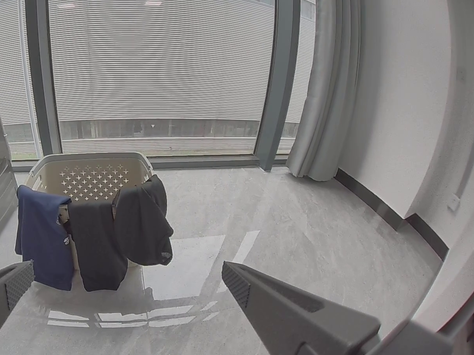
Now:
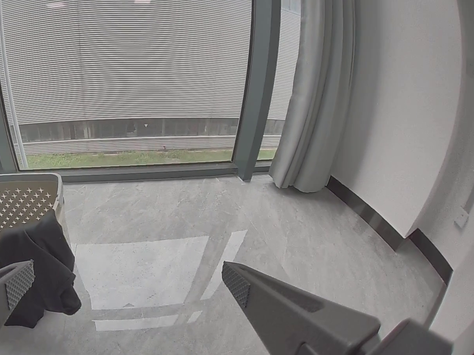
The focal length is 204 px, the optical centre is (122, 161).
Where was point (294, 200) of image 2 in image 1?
[308, 187]
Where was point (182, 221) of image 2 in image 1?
[220, 201]
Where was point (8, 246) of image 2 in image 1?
[125, 205]
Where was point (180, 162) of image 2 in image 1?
[210, 154]
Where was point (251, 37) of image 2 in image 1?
[274, 46]
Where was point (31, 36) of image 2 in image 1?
[86, 34]
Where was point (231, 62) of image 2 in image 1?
[257, 68]
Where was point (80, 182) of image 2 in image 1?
hidden
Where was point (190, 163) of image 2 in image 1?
[219, 154]
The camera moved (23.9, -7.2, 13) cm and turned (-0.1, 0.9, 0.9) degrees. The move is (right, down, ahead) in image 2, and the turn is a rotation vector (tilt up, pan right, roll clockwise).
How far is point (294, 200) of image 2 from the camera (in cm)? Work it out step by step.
Same point in image 1: (308, 187)
Lens distortion: too large to triangulate
Estimated depth ≈ 95.7 cm
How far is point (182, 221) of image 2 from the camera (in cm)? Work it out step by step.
Same point in image 1: (220, 201)
Lens distortion: too large to triangulate
Estimated depth ≈ 89.1 cm
